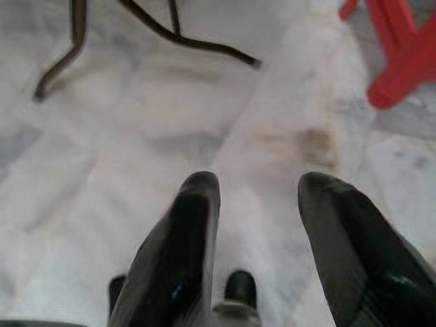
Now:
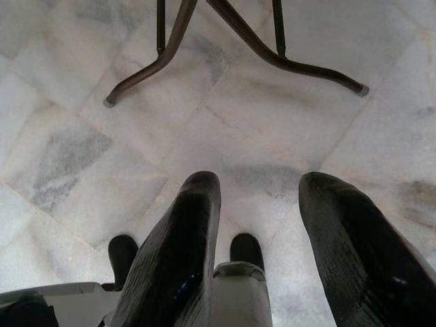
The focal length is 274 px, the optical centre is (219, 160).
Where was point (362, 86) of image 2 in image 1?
[254, 59]
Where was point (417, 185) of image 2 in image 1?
[310, 134]
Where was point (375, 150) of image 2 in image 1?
[274, 110]
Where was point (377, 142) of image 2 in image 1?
[275, 104]
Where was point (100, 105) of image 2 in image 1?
[29, 102]
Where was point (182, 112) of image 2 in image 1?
[107, 100]
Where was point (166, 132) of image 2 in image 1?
[93, 118]
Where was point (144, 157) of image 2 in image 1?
[74, 142]
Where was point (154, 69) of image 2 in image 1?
[71, 56]
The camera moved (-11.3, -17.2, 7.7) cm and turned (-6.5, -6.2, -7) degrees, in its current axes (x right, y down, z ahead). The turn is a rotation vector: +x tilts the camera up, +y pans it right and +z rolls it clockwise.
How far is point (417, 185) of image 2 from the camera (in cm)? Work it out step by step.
Match in image 1: (310, 134)
Lens distortion: small
With the camera's turn undone = (310, 134) rotated by (6.5, 6.2, 7) degrees = (351, 114)
Shift in y = 114 - 185 = -71 px
Pixels from centre = 114 - 160 = -46 px
Depth = (focal length · move down - pixels from centre · move ahead) / shift = (274 · (-17.2) - (-46) · 7.7) / (-71) = (-4712.8 - (-354.2)) / (-71) = -4358.6 / (-71) = 61.4 cm
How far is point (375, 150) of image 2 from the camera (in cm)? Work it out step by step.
Match in image 1: (274, 110)
Lens distortion: small
With the camera's turn undone = (274, 110) rotated by (6.5, 6.2, 7) degrees = (316, 85)
Shift in y = 85 - 150 = -65 px
Pixels from centre = 85 - 160 = -75 px
Depth = (focal length · move down - pixels from centre · move ahead) / shift = (274 · (-17.2) - (-75) · 7.7) / (-65) = (-4712.8 - (-577.5)) / (-65) = -4135.3 / (-65) = 63.6 cm
